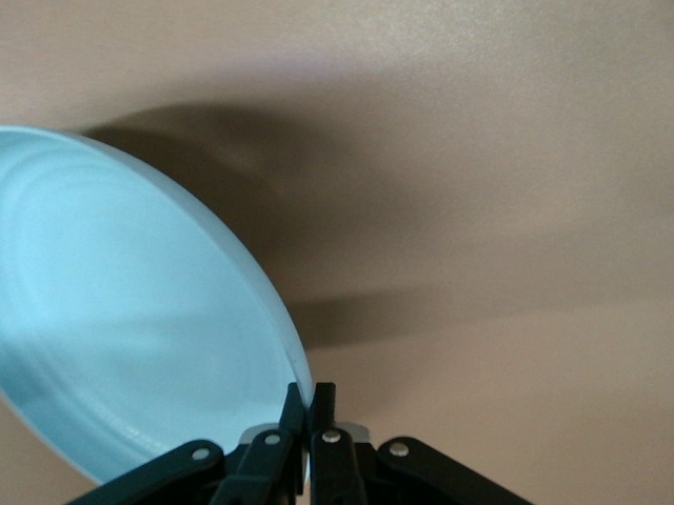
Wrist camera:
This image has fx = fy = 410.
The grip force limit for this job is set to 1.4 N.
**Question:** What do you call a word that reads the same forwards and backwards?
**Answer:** A word that reads the same both ways is called a palindrome.

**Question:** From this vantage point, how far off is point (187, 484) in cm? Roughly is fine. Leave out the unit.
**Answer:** 10

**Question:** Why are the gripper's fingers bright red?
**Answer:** The gripper's fingers are not red; they are black.

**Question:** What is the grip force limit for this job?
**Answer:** The grip force limit is 1.4 N.

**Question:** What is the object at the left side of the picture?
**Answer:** It is a round, light blue dish that looks like a plate or shallow bowl.

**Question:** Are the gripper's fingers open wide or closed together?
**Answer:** The gripper's fingers are closed together, apparently pinching a rim.

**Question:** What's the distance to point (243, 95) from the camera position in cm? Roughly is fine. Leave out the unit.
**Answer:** 17

